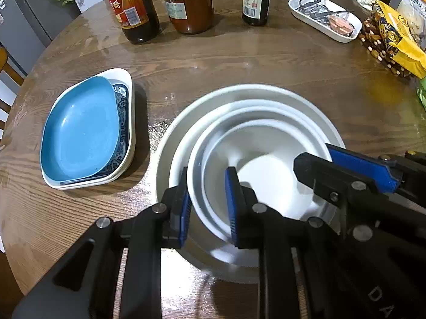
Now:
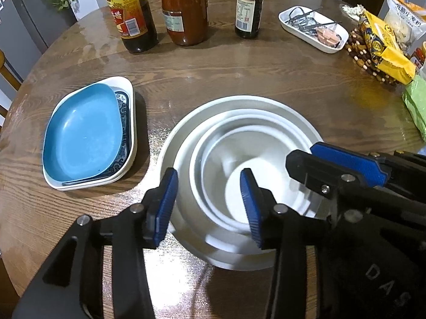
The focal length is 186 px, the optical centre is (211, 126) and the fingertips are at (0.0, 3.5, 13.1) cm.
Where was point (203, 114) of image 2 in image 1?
[204, 106]
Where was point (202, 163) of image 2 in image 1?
[203, 162]
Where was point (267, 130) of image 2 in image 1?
[279, 125]
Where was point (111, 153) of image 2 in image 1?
[109, 151]
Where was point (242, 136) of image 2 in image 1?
[253, 130]
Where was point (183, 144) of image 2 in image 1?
[183, 140]
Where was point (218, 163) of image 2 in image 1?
[224, 161]
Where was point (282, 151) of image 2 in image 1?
[295, 148]
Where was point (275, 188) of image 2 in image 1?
[283, 189]
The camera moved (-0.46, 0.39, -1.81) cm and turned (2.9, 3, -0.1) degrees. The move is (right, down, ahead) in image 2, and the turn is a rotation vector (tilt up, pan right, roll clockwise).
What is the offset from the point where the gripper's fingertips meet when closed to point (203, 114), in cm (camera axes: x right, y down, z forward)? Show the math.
In image 1: (204, 106)
Lens distortion: small
Corrected for the turn = (204, 106) rotated by (-2.9, -3, 0.1) degrees = (194, 115)
Parallax in x = 194 - 203 = -9 px, too small to triangulate
Depth ≈ 15.5 cm
Right of the camera = (x - centre x) · depth / focal length = (203 - 211) · 15.5 / 186 = -0.7 cm
Down from the camera = (y - centre y) · depth / focal length = (114 - 126) · 15.5 / 186 = -1.0 cm
Offset = (right, down, depth) - fingertips = (-0.7, -1.0, 15.5) - (0.0, 3.5, 13.1) = (-0.7, -4.5, 2.4) cm
Would closing now pinch that exact spot? no
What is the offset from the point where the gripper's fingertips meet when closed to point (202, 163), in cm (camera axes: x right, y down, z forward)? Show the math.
In image 1: (203, 162)
Lens distortion: small
Corrected for the turn = (203, 162) rotated by (-2.9, -3, 0.1) degrees = (193, 172)
Parallax in x = 193 - 202 = -9 px, too small to triangulate
Depth ≈ 13.6 cm
Right of the camera = (x - centre x) · depth / focal length = (202 - 211) · 13.6 / 186 = -0.7 cm
Down from the camera = (y - centre y) · depth / focal length = (163 - 126) · 13.6 / 186 = 2.7 cm
Offset = (right, down, depth) - fingertips = (-0.7, 2.7, 13.6) - (0.0, 3.5, 13.1) = (-0.7, -0.8, 0.5) cm
Would closing now pinch that exact spot? maybe
